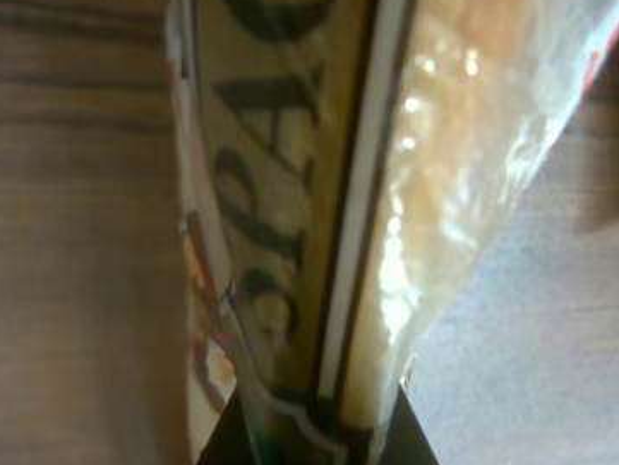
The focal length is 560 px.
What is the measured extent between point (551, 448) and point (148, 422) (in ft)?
0.649

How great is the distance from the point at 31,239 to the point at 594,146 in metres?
0.153

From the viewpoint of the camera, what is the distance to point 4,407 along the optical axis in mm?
160

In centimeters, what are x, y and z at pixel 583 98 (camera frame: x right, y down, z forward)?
(7.5, -3.6, 14.8)

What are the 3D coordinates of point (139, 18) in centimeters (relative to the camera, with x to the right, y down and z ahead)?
(-3.3, -4.2, 10.6)

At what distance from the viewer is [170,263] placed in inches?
5.70

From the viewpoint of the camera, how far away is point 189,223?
5.45 inches

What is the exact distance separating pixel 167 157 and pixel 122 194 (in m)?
0.014

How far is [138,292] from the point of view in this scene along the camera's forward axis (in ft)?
0.485

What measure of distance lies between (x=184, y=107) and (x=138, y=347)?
75mm

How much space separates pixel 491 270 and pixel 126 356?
0.115 m

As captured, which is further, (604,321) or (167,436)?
(604,321)

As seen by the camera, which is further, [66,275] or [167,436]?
[167,436]

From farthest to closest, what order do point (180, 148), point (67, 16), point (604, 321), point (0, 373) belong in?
point (604, 321), point (0, 373), point (180, 148), point (67, 16)

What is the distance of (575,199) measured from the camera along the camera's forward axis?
17.1cm

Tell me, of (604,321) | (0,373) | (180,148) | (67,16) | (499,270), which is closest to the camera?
(67,16)

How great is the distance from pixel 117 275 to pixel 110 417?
0.189ft

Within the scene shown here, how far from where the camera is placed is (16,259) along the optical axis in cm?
13.2

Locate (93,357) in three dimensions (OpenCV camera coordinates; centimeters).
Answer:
(-6.0, 3.5, 15.8)

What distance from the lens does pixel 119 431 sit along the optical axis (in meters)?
0.180

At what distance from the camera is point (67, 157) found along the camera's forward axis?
0.393 ft

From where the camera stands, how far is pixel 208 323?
16.1 cm

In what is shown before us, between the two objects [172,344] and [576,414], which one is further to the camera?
[576,414]
